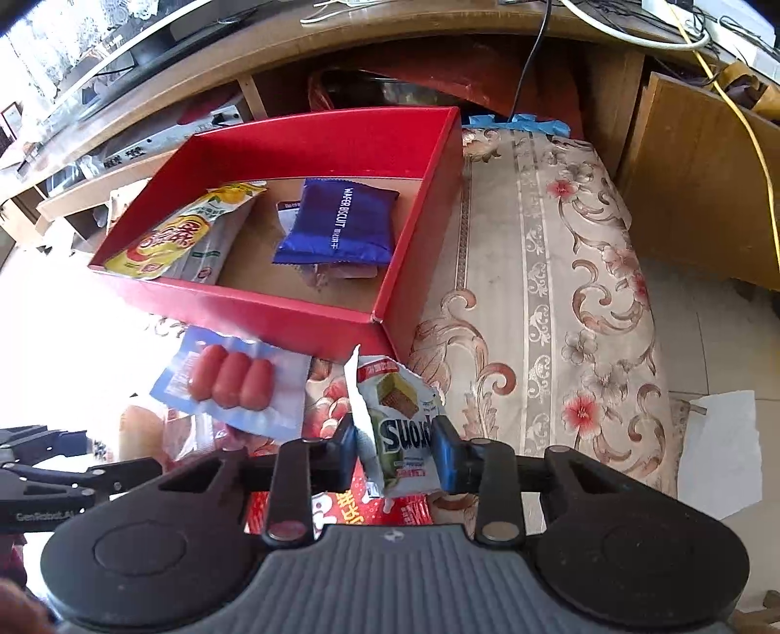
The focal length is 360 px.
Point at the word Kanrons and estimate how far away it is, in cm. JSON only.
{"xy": [402, 428], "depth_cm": 12.7}
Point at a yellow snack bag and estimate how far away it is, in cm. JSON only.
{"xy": [170, 239], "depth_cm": 22.5}
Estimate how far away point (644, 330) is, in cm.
19.2
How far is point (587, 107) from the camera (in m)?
0.357
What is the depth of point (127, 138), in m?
0.394
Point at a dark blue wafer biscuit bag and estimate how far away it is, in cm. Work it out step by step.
Location: (341, 219)
Edges: (294, 219), (393, 231)
Span in pixels = sqrt((393 - 294)^2 + (231 - 219)^2) = 100 px
Real span ≈ 6.9 cm
Distance = focal length * real span / span in pixels = 360 * 6.9 / 100 = 24.8 cm
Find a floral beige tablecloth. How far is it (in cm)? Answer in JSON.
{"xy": [560, 292], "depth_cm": 21.6}
